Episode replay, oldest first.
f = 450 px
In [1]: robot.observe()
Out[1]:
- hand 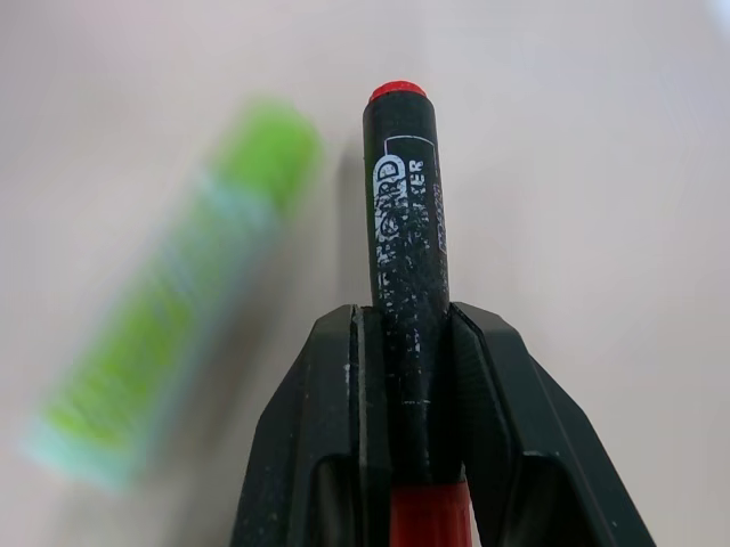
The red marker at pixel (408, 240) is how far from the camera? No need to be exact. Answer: 4 inches
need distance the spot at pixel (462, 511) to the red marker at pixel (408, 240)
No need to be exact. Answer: 2 inches
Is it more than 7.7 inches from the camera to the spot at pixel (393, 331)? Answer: nope
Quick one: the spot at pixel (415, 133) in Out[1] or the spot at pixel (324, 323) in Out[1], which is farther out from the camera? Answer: the spot at pixel (415, 133) in Out[1]
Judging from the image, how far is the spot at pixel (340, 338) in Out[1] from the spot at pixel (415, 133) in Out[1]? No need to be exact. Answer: 2 inches
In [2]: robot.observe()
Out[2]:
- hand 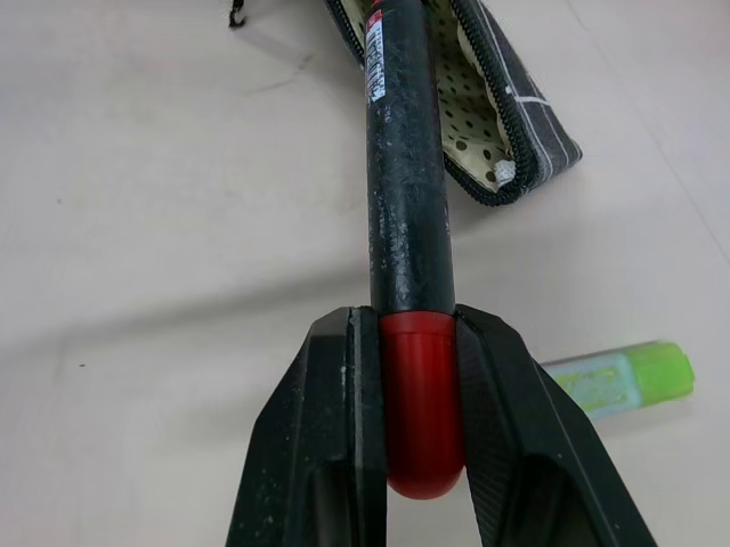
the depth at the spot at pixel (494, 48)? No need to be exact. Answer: 6 inches
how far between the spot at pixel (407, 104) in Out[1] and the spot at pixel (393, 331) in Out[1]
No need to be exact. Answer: 2 inches
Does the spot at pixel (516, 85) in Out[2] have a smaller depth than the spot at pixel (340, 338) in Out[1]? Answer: nope
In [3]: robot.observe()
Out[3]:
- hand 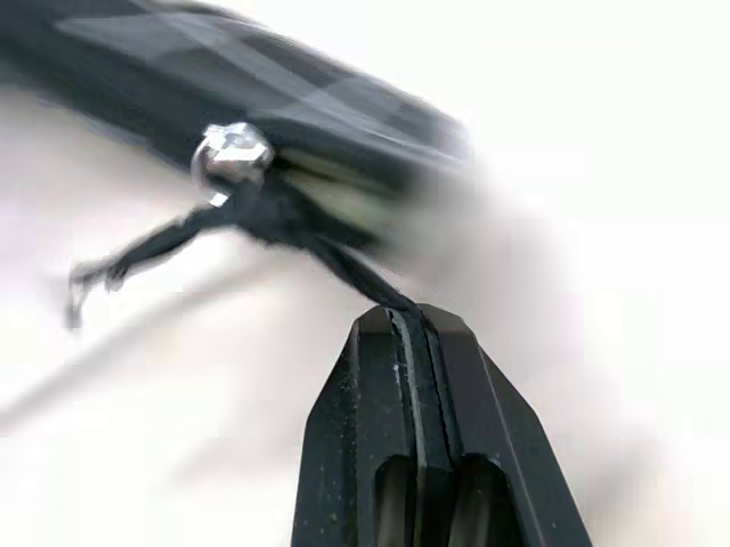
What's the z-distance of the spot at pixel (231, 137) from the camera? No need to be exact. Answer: 3 inches
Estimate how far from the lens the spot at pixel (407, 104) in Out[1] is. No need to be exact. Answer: 4 inches
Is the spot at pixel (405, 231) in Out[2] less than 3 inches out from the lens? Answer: nope
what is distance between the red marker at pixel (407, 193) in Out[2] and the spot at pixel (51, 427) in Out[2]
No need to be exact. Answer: 5 inches
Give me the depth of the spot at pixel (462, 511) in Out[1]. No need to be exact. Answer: 3 inches
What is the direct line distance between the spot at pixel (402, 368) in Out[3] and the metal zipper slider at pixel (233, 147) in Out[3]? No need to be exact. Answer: 2 inches
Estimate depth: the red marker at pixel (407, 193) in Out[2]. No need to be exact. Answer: 4 inches
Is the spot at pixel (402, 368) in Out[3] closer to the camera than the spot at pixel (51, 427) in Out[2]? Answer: yep
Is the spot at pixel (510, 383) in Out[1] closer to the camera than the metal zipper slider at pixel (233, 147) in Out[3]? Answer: yep
